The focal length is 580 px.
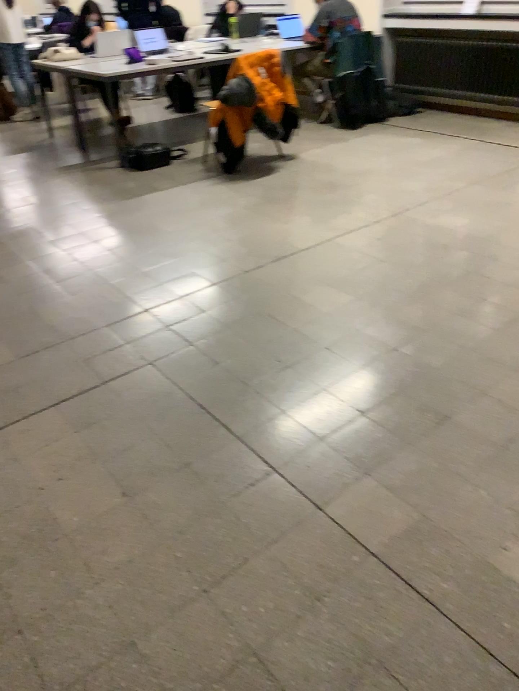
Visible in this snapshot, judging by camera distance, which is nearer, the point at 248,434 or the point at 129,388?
the point at 248,434

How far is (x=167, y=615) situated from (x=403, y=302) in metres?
1.74

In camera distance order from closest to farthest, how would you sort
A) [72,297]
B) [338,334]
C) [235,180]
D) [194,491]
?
[194,491] < [338,334] < [72,297] < [235,180]

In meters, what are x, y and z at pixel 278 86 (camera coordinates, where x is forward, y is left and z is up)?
(4.37, -0.15, 1.91)

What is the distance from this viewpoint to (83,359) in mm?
2373

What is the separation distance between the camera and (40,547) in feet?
5.19

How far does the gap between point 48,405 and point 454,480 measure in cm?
143

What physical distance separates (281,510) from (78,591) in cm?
58

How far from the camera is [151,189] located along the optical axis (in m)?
4.30

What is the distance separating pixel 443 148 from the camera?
4883mm

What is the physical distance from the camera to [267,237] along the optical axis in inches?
133

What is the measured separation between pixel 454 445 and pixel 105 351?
143 cm

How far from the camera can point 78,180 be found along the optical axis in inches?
181

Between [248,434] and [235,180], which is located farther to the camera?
[235,180]

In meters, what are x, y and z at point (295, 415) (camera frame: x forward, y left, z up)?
(2.00, -0.13, -0.27)

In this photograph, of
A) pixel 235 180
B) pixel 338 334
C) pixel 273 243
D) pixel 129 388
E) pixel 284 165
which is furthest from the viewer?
pixel 284 165

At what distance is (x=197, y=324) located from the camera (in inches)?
101

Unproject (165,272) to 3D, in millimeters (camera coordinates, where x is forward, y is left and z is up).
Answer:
(3035, 493, 345)

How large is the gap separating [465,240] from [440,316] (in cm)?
91

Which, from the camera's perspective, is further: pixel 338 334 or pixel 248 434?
pixel 338 334

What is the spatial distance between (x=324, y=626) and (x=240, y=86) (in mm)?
3976

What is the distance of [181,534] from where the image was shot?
1.59 m

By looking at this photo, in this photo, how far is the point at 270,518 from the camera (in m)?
1.63
